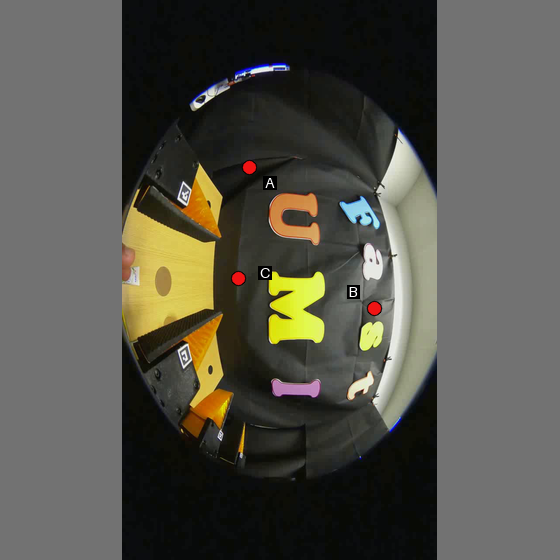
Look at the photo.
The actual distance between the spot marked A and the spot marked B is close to 114.8 centimeters.
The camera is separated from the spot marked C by 60.7 centimeters.
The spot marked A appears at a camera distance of 59.4 centimeters.
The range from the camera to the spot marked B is 60.6 centimeters.
